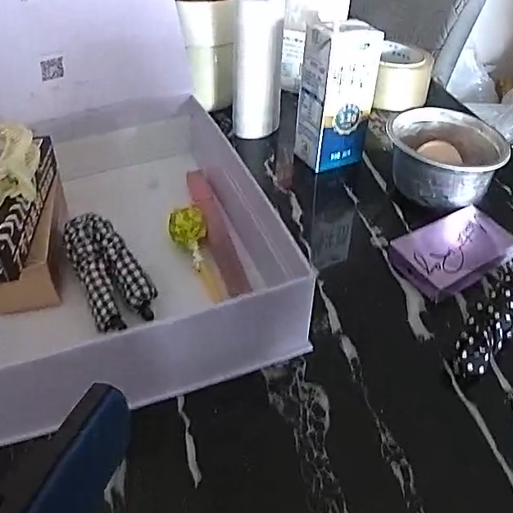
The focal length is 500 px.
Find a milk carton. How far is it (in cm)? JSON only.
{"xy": [341, 64], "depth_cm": 35.9}
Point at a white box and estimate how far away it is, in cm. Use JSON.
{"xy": [54, 23], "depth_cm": 34.4}
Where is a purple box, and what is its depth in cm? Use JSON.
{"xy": [445, 256], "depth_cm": 33.0}
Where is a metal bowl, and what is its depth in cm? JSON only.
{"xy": [441, 186], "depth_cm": 36.1}
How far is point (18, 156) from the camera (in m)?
0.249
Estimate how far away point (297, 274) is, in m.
0.265
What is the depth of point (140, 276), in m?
0.280
